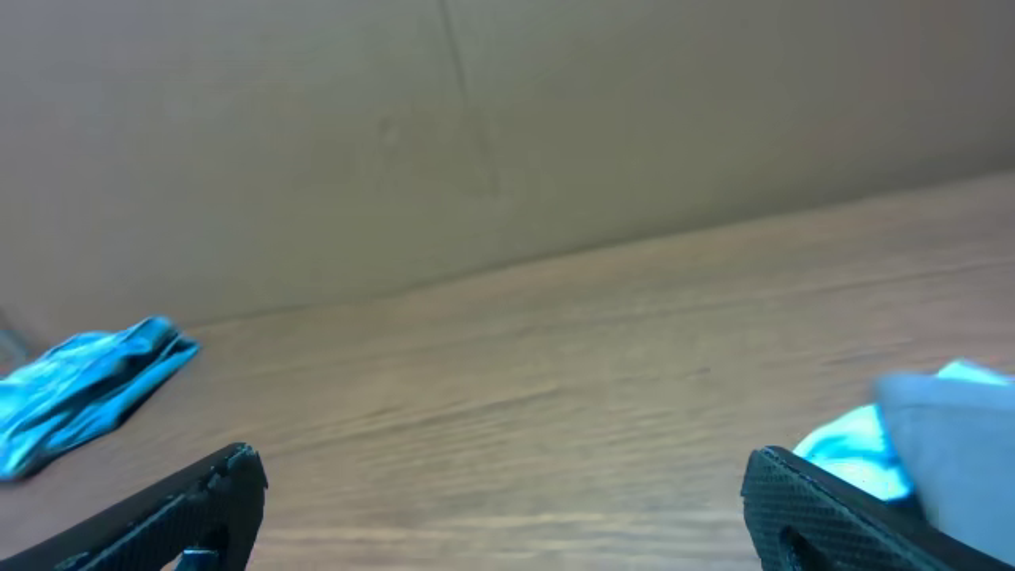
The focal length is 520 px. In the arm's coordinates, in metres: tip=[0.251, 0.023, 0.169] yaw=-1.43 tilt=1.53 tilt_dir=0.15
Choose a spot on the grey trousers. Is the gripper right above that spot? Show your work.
Grey trousers: at (958, 438)
Spot straight below the gripper: below the picture
Offset right in the picture ≈ 0.176 m
Offset up in the picture ≈ 0.110 m
Picture right, in the arm's axes = (cos(yaw), sin(yaw)) = (cos(-1.43), sin(-1.43)) = (0.140, -0.990)
Picture up, in the arm's axes = (-sin(yaw), cos(yaw)) = (0.990, 0.140)
Move = offset right × picture right + offset up × picture up = 0.176 × (0.140, -0.990) + 0.110 × (0.990, 0.140) = (0.134, -0.159) m
New position = tip + move = (0.251, 0.023) + (0.134, -0.159) = (0.385, -0.136) m
Length of the move = √(0.134² + (-0.159)²) = 0.208 m
Lined up (within 0.02 m)? 0.208 ≥ 0.02, so no
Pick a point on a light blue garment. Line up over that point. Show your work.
Light blue garment: at (857, 443)
Spot straight below the gripper: below the picture
Offset right in the picture ≈ 0.149 m
Offset up in the picture ≈ 0.139 m
Picture right, in the arm's axes = (cos(yaw), sin(yaw)) = (cos(-1.43), sin(-1.43)) = (0.140, -0.990)
Picture up, in the arm's axes = (-sin(yaw), cos(yaw)) = (0.990, 0.140)
Move = offset right × picture right + offset up × picture up = 0.149 × (0.140, -0.990) + 0.139 × (0.990, 0.140) = (0.158, -0.128) m
New position = tip + move = (0.251, 0.023) + (0.158, -0.128) = (0.409, -0.105) m
Length of the move = √(0.158² + (-0.128)²) = 0.203 m
Lined up already (within 0.02 m)? 0.203 ≥ 0.02, so no
